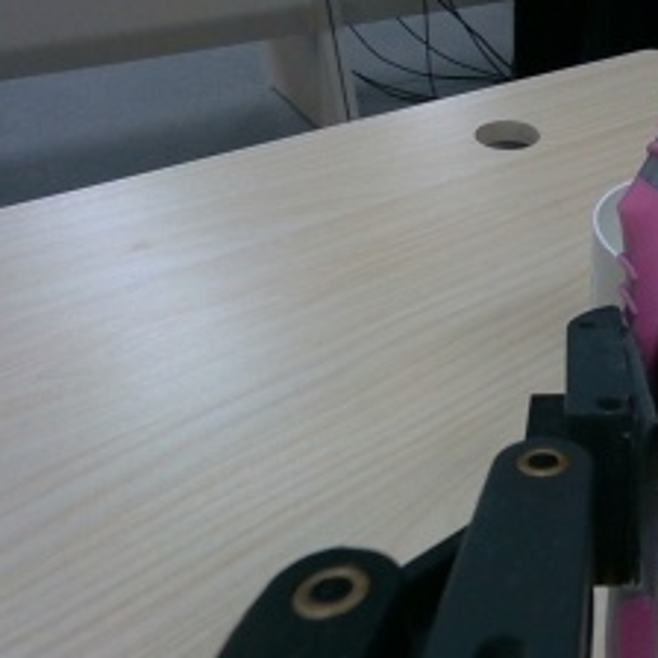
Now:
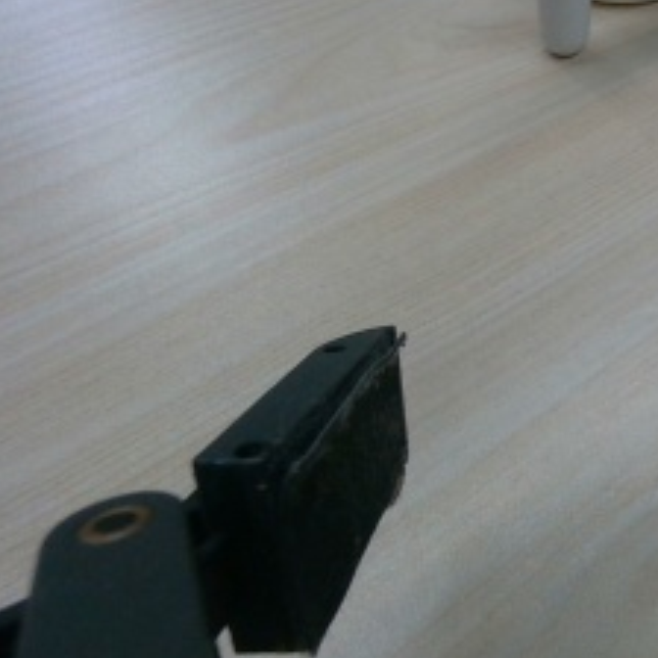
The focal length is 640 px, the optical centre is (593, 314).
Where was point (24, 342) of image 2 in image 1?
out of view
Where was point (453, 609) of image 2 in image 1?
out of view
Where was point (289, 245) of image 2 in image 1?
out of view
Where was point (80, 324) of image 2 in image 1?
out of view
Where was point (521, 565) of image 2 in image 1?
out of view
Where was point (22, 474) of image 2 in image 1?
out of view
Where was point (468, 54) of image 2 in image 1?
hidden
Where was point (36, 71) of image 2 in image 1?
[130, 564]
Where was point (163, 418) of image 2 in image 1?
out of view
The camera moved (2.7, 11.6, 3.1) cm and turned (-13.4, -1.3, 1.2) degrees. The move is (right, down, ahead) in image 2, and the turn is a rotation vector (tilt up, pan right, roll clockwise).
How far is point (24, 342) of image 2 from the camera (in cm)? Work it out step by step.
In image 1: out of view, so can't triangulate
Depth: about 14.8 cm
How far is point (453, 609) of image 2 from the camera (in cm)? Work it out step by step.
In image 1: out of view, so can't triangulate
Depth: about 12.1 cm
